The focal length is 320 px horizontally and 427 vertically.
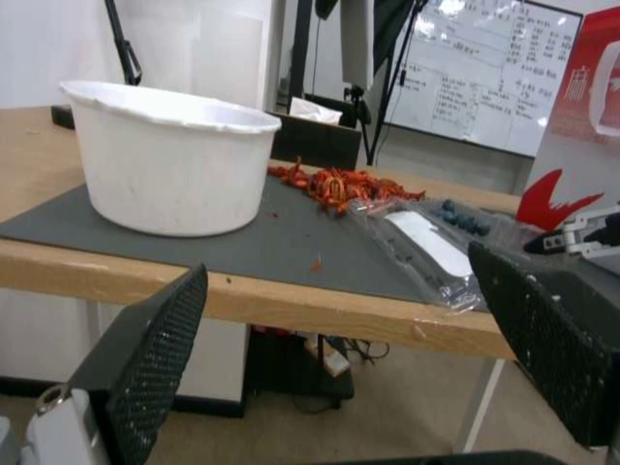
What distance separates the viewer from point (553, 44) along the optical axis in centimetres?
259.8

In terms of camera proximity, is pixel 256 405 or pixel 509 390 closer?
pixel 256 405

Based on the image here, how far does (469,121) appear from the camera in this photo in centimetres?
271.4

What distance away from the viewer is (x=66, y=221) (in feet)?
0.973

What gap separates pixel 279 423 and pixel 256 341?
0.976ft

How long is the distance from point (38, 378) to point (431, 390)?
1539 mm

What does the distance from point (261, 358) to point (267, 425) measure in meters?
0.217

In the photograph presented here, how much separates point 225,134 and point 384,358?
1452 mm

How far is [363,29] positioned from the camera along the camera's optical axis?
127.7 cm

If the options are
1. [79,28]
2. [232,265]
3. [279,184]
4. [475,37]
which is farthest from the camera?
[475,37]

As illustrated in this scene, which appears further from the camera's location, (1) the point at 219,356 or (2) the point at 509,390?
(2) the point at 509,390

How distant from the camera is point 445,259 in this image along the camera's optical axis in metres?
0.322

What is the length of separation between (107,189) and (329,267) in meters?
0.222

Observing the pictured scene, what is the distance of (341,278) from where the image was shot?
1.001 ft

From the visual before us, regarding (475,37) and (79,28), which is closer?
(79,28)

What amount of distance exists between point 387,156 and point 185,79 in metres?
2.488

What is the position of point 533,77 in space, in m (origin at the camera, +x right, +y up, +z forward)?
(1.910, 1.011, 2.651)

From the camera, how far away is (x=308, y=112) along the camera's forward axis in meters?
0.751

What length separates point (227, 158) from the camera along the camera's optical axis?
30.0cm

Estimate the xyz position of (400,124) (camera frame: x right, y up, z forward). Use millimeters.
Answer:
(777, 707, 2682)

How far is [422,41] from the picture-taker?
8.210ft

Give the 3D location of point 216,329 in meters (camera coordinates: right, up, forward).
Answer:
(-0.311, -0.235, 1.038)

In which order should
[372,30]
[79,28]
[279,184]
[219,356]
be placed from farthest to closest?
[372,30] > [219,356] > [79,28] > [279,184]
